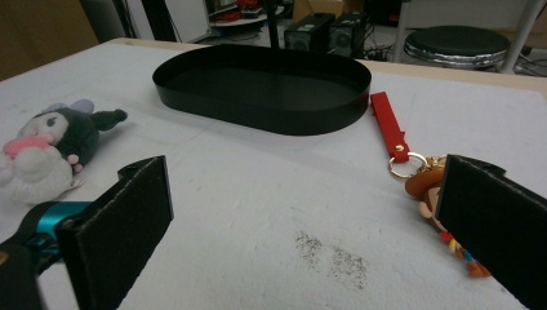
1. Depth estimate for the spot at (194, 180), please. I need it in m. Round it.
0.25
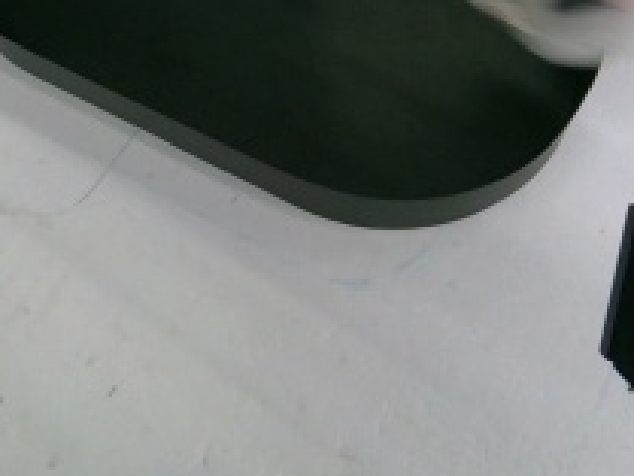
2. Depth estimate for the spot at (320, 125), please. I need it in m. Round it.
0.27
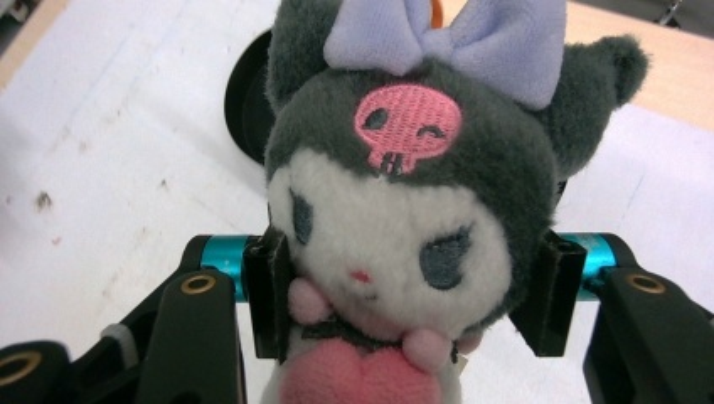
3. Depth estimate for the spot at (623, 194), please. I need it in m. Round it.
0.26
